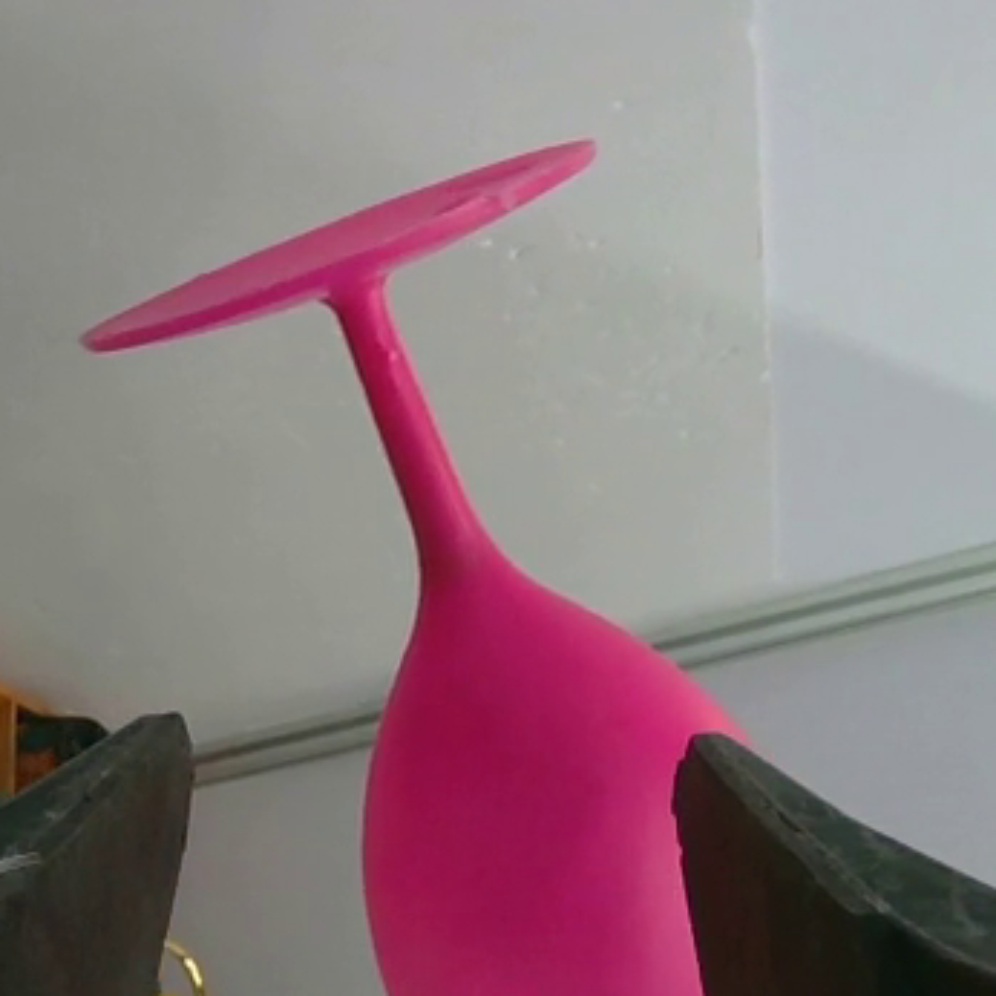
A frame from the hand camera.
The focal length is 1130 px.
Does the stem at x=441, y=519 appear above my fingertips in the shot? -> Yes
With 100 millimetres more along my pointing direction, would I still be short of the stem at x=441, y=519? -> No
